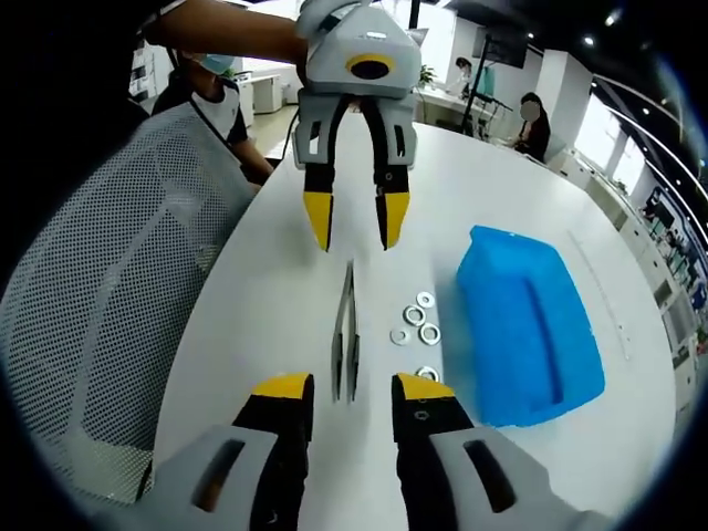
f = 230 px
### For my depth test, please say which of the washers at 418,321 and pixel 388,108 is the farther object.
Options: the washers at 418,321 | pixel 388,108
the washers at 418,321

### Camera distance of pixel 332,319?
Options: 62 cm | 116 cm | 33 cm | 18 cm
18 cm

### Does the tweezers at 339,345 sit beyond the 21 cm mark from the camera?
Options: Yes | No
No

